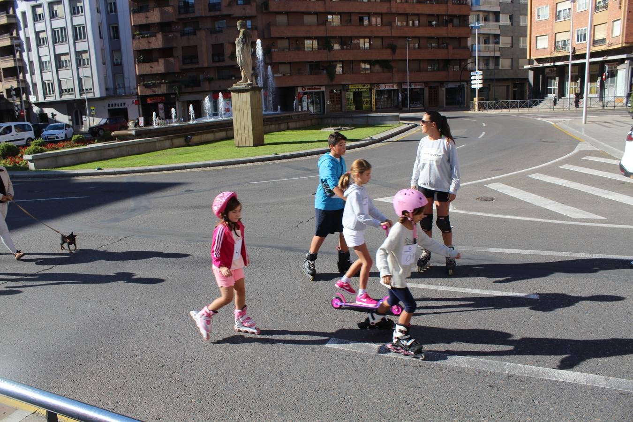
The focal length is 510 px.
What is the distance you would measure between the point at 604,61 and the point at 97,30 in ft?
184

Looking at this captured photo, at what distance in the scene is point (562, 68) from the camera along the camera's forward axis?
57844 millimetres

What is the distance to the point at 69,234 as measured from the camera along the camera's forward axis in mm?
8297

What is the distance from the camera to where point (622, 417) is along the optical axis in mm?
3223

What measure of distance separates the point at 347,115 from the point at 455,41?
36513 mm

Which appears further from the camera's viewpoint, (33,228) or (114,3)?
(114,3)

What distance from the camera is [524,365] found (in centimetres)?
394

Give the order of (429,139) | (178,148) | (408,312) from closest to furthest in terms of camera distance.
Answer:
(408,312), (429,139), (178,148)

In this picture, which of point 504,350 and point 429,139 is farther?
point 429,139

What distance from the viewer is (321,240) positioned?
6.17 meters

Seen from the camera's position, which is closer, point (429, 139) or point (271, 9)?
point (429, 139)

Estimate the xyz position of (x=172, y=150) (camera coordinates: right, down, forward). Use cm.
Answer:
(-648, -271, 2305)

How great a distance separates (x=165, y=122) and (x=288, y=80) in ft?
79.8

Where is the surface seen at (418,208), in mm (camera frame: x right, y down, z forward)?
(837, -21, 4211)

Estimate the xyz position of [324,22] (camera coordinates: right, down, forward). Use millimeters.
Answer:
(1053, -24226, 65875)

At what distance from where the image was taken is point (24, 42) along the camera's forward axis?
66562 mm

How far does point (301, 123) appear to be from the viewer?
3497 centimetres

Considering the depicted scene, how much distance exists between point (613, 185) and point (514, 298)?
738cm

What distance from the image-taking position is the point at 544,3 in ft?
189

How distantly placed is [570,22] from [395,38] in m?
22.2

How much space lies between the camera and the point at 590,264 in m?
6.19

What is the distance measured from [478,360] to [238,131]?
19.7m

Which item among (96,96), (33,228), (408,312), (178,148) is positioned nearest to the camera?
(408,312)
